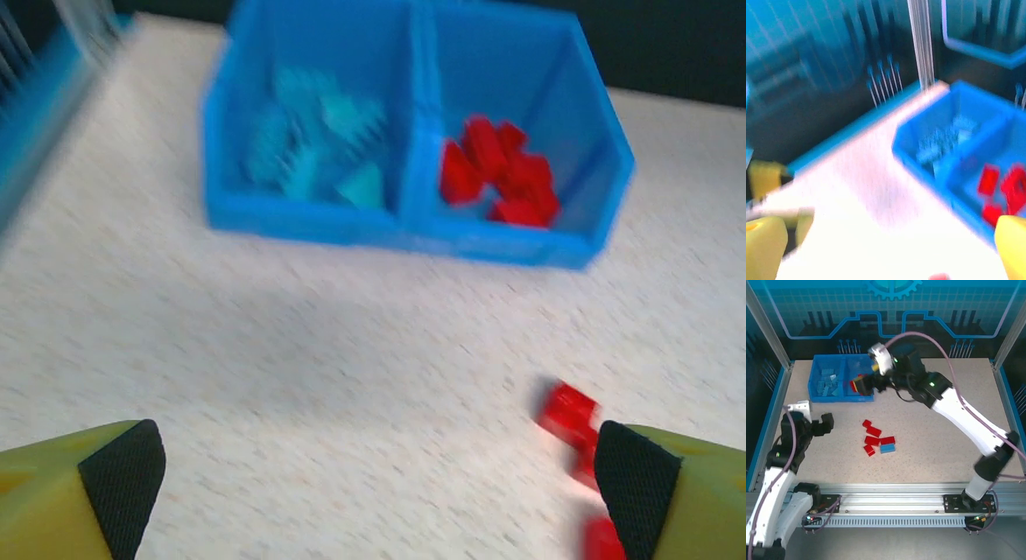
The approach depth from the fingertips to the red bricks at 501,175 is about 363 millimetres.
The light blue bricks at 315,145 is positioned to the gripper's left.
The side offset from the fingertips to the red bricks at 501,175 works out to 114 millimetres right.
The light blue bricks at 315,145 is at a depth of 416 millimetres.
